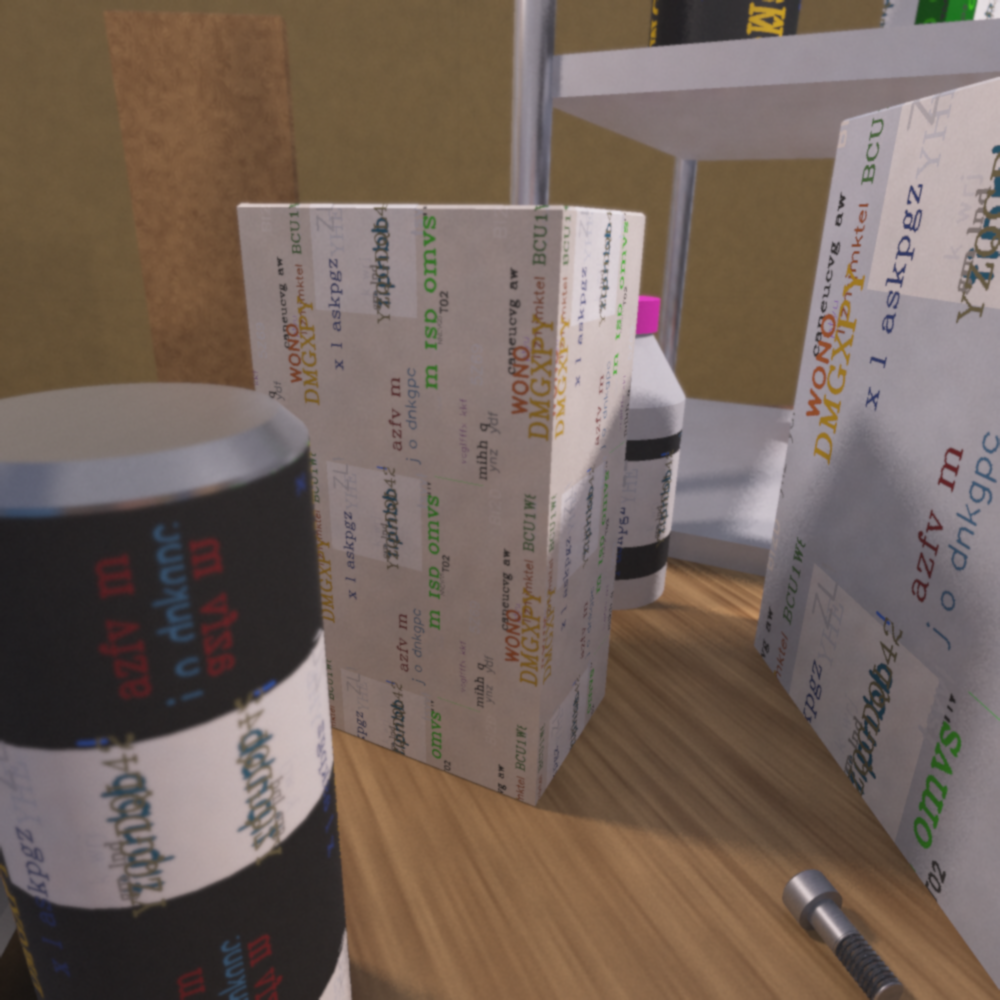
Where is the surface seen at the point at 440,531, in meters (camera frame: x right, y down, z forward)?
(-0.016, 0.009, 0.197)

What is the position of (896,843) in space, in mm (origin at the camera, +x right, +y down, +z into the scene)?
(111, 96, 201)

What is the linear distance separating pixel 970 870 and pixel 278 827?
164 mm

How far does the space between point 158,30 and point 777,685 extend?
4.614 feet

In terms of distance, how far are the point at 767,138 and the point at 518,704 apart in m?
0.420

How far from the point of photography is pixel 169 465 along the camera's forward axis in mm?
86

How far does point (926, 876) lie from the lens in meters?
0.188

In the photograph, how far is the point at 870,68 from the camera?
278mm

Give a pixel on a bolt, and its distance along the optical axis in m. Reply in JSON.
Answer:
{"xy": [839, 933], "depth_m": 0.166}

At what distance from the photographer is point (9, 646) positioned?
85 millimetres

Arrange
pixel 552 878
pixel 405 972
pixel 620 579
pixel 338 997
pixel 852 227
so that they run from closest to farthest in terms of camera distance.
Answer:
pixel 338 997 < pixel 405 972 < pixel 552 878 < pixel 852 227 < pixel 620 579

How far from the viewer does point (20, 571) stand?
82 millimetres

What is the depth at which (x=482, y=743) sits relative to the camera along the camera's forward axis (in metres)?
0.214

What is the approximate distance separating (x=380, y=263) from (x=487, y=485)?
0.062 m

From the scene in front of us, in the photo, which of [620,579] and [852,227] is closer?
[852,227]

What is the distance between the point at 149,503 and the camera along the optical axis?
0.274ft

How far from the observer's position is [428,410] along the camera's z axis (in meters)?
0.186

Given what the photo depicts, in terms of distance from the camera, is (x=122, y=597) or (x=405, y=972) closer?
(x=122, y=597)
